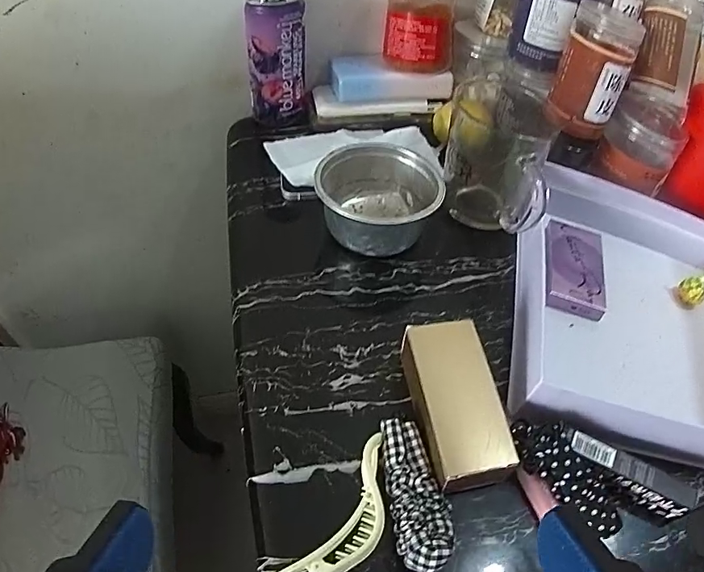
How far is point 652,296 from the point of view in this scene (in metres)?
0.38

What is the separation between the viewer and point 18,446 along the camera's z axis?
1.743ft

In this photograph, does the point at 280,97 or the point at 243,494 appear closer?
the point at 280,97

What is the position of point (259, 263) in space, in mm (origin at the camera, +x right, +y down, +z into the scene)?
(-72, -18, 381)

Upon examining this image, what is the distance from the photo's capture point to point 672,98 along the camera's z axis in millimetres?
347

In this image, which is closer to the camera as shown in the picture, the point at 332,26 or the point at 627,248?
the point at 627,248

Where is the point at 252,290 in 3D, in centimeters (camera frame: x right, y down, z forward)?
(-7.4, 0.2, 36.5)

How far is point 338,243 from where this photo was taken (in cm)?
39.7

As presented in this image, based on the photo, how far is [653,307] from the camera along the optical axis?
1.231 ft

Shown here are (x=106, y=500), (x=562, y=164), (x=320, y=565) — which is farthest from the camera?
(x=106, y=500)

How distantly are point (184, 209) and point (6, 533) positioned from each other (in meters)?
0.48

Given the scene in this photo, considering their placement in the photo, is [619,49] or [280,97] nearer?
[619,49]

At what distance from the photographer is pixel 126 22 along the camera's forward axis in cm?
40.9

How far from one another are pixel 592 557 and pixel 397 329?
0.890 feet

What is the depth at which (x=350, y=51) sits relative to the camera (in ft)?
1.61

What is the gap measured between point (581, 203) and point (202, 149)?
41.1cm

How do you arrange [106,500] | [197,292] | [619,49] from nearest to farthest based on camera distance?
[619,49]
[106,500]
[197,292]

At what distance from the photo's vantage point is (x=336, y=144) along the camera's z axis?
46.3 centimetres

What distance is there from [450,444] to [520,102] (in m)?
0.32

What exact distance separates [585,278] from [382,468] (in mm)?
223

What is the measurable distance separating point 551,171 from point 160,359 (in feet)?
1.80

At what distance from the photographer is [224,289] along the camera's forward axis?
0.74m

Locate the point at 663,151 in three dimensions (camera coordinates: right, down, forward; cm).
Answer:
(27.9, -13.3, 37.6)
